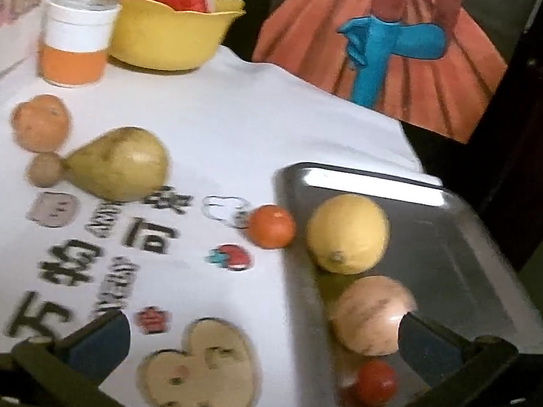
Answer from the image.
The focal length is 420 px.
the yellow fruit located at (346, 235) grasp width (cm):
5.7
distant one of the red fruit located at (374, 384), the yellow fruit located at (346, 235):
yellow fruit
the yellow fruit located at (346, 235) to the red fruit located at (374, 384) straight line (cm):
10.1
